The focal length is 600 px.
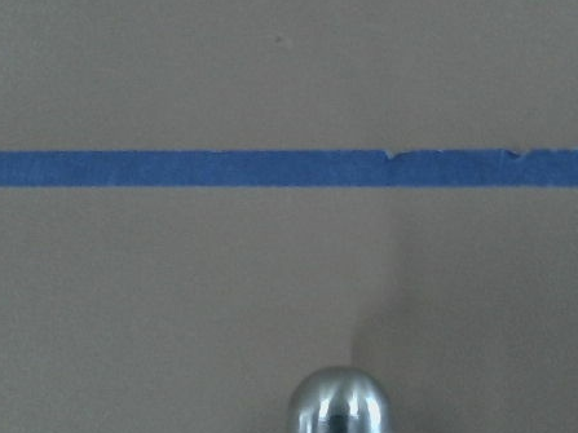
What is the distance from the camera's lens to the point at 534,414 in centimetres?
15.5

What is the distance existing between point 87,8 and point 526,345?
14.8 centimetres

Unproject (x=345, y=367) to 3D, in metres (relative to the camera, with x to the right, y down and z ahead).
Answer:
(0.015, 0.040, 0.157)

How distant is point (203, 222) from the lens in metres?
0.16

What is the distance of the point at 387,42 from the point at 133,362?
110mm

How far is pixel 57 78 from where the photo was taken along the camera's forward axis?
0.17 metres

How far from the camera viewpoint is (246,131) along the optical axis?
16.2 centimetres

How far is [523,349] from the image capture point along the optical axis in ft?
0.51

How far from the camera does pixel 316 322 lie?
160 mm

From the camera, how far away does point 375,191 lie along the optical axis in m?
0.16

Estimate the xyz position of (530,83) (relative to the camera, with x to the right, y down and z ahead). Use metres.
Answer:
(0.062, -0.034, 0.155)

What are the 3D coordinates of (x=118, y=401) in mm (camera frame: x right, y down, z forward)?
(-47, 51, 166)

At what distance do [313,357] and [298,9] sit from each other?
9.2 cm

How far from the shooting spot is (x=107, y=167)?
16.6 cm

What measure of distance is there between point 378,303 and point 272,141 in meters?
0.05

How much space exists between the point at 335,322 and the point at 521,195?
0.193ft

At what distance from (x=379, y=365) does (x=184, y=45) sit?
10.0 centimetres

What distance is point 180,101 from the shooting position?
0.538 feet
